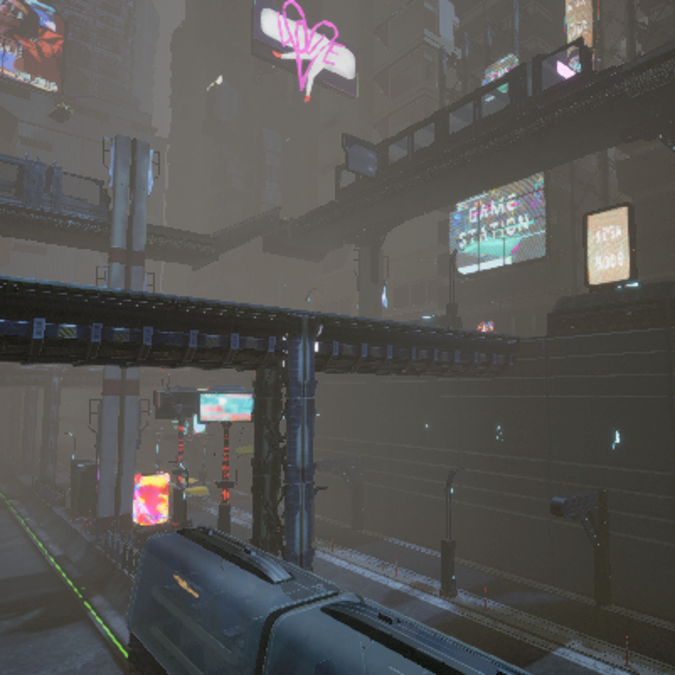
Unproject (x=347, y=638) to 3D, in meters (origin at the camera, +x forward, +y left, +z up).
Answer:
(11.85, -0.28, -6.64)

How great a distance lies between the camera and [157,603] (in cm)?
1783

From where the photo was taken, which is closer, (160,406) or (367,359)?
(367,359)

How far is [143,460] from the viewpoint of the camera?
7860cm

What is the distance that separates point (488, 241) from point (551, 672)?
106ft

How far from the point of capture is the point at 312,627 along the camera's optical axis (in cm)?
1141

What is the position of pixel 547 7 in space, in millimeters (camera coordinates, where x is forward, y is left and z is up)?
(43136, -17621, 27447)

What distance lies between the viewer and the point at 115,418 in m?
38.6

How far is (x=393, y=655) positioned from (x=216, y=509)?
2943cm

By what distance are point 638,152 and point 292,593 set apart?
34087mm

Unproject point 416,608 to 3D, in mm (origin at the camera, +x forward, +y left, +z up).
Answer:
(22737, -3490, -11672)

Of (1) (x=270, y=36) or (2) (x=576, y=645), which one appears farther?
(1) (x=270, y=36)

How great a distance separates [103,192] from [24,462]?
46216 millimetres

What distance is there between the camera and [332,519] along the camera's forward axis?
39948 mm

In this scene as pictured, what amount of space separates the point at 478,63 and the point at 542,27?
6.22 meters

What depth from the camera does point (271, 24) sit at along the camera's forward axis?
6200cm

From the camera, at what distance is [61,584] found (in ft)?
103

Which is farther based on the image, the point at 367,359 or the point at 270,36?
the point at 270,36

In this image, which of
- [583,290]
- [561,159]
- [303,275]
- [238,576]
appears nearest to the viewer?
[238,576]

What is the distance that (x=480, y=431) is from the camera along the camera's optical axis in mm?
28954

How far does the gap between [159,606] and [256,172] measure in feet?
239

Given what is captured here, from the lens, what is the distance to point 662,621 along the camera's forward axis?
19.9m

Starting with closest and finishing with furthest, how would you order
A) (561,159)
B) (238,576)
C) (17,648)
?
(238,576) → (17,648) → (561,159)
